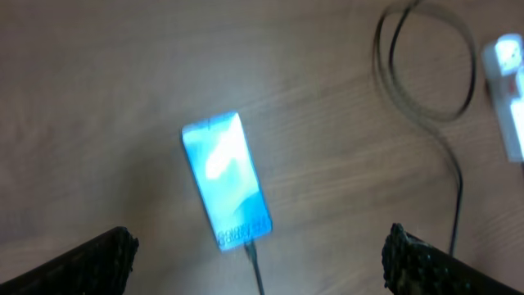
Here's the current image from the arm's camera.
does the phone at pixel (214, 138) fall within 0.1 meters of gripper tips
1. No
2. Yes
1
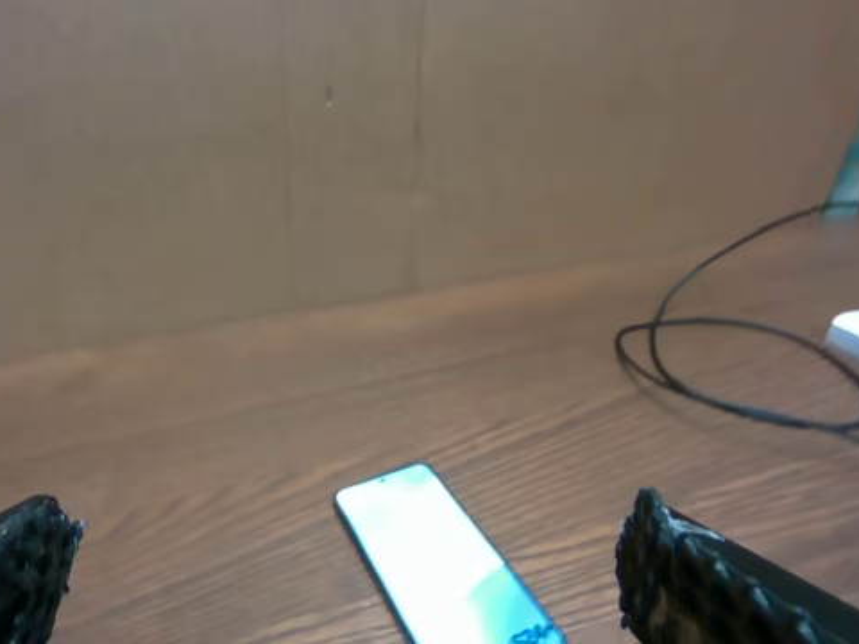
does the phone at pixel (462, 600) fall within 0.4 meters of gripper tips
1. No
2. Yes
2
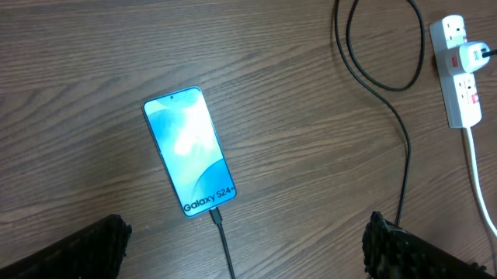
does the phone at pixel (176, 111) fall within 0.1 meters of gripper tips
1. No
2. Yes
1
